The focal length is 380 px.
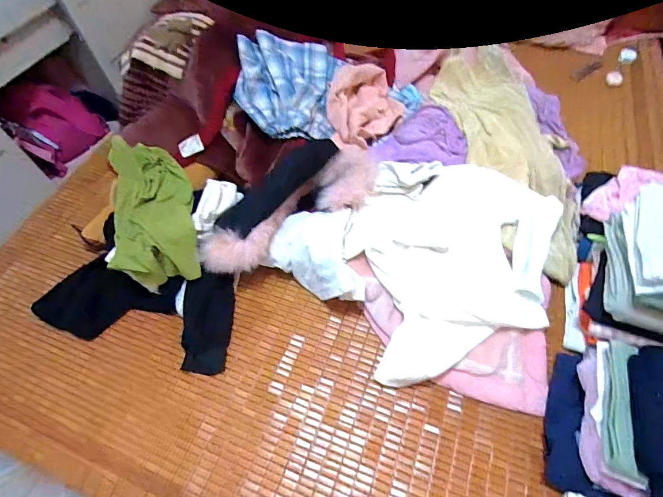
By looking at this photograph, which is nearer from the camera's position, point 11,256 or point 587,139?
point 11,256

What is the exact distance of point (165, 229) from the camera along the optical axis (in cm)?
89.3

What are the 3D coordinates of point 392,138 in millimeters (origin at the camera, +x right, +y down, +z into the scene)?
(178, -322, 1110)

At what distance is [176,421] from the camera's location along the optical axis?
2.567ft

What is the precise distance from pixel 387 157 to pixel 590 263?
0.577 metres

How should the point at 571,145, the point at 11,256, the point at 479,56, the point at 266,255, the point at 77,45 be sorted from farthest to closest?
1. the point at 77,45
2. the point at 479,56
3. the point at 571,145
4. the point at 11,256
5. the point at 266,255

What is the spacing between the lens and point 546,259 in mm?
886

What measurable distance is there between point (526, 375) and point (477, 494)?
0.243 meters

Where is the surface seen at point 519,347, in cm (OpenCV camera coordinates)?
(39.4, 20.8, 79.6)

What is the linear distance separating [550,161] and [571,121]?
0.433 meters

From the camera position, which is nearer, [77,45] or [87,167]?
[87,167]

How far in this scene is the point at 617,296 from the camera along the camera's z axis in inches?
28.01

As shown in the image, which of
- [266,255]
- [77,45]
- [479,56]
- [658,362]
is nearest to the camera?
[658,362]

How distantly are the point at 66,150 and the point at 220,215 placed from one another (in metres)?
1.600

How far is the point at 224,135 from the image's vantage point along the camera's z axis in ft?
3.631

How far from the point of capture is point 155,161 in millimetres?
994

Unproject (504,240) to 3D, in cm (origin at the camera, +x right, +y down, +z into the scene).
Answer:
(42.4, -1.9, 92.8)

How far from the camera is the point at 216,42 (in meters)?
1.110

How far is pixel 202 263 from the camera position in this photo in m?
0.891

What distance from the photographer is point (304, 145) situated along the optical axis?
1.093m

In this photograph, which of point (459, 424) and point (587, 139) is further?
point (587, 139)

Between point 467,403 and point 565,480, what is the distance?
0.644 ft

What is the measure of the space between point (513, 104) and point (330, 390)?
0.977 m
